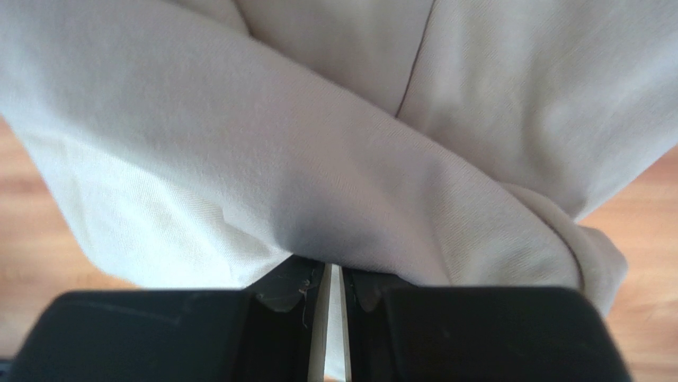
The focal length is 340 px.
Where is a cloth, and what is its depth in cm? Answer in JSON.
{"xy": [396, 137], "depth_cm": 11.1}
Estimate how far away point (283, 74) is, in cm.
10.3
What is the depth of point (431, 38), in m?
0.108
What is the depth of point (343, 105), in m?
0.109
